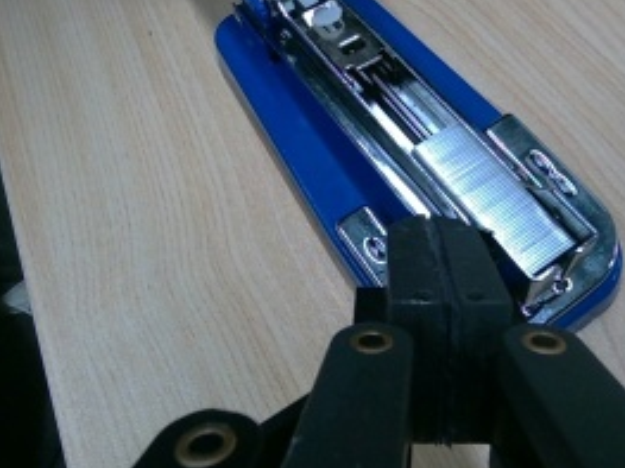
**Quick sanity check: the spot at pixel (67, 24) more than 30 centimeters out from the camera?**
no

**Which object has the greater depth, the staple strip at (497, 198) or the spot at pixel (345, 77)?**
spot at pixel (345, 77)

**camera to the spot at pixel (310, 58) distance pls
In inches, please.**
5.2

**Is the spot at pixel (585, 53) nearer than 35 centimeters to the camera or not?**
yes

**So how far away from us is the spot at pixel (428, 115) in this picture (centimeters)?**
11.6

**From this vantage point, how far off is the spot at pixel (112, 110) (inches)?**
6.8

